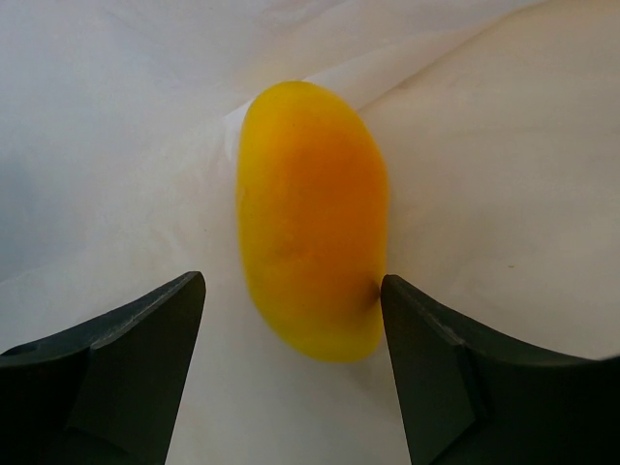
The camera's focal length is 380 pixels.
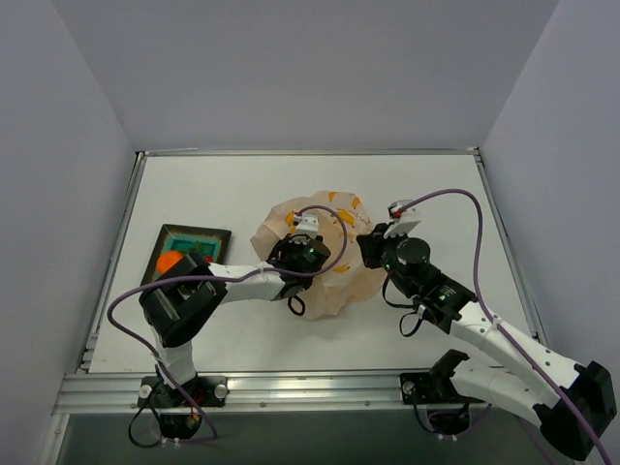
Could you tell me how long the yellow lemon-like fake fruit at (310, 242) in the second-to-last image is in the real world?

about 12.0 cm

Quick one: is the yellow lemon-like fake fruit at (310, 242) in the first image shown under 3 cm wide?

no

